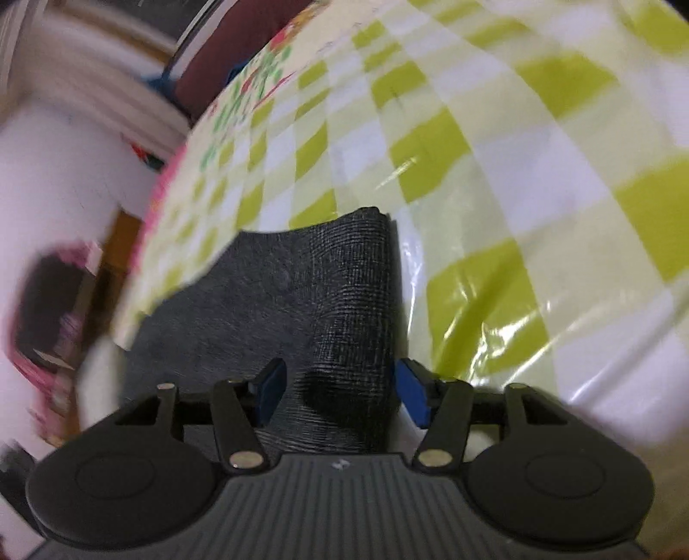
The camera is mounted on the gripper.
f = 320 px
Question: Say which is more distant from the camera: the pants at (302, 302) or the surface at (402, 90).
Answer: surface at (402, 90)

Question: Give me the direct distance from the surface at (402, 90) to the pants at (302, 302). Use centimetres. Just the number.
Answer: 19.8

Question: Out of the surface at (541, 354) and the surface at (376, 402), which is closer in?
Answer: surface at (541, 354)

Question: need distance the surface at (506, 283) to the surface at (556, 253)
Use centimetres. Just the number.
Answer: 2.6

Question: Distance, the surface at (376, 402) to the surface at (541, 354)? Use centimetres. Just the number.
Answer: 6.9

